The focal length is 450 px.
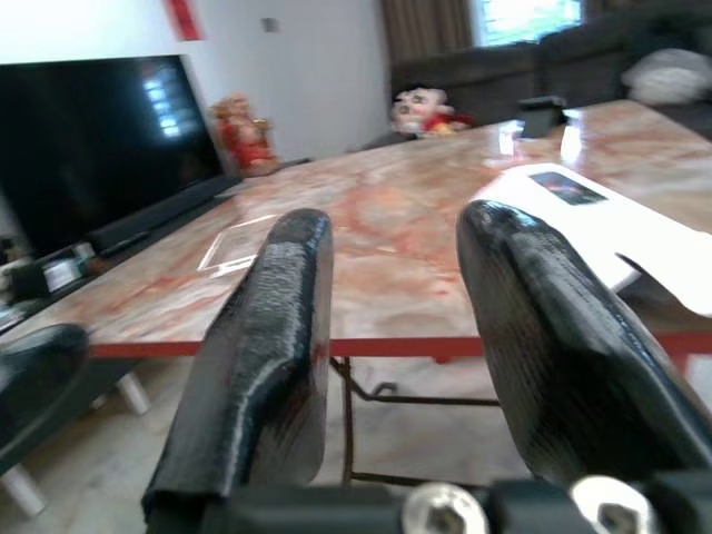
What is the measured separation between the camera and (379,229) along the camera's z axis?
548 millimetres

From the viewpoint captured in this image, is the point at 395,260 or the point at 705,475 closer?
the point at 705,475

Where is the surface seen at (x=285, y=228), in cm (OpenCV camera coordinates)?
(-1.3, -0.6, 8.3)

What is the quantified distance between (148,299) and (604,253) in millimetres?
473

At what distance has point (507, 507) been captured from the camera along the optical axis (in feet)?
0.170

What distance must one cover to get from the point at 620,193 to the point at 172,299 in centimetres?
49.7

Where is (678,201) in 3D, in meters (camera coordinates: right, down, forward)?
(0.296, -0.054, 0.411)

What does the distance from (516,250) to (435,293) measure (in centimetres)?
30.1

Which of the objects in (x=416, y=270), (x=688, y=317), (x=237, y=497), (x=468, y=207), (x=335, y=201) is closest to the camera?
(x=237, y=497)

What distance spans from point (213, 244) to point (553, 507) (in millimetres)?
678

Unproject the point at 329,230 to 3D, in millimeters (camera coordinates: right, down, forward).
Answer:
(-5, -6, 90)

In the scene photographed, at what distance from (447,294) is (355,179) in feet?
1.748

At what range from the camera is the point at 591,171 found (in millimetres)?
548

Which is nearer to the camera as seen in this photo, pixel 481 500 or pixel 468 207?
pixel 481 500

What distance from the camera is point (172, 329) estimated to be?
1.422ft

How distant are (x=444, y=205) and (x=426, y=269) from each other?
186mm

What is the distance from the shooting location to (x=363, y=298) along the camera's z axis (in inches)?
15.38

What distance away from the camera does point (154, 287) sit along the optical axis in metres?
0.566

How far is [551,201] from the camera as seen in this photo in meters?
0.411

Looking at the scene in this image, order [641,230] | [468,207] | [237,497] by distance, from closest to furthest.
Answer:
[237,497], [468,207], [641,230]

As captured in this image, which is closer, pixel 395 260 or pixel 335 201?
pixel 395 260

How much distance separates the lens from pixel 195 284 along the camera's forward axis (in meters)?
0.538

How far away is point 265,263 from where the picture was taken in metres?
0.070
